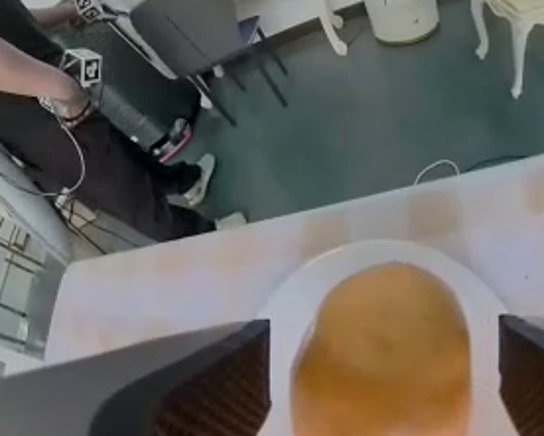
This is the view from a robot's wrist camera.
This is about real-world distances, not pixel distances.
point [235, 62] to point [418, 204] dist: 2381 millimeters
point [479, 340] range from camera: 111 millimeters
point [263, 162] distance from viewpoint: 1495 millimeters
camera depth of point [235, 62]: 2200 millimeters
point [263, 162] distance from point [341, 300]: 1418 millimeters
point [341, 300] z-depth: 111 millimeters
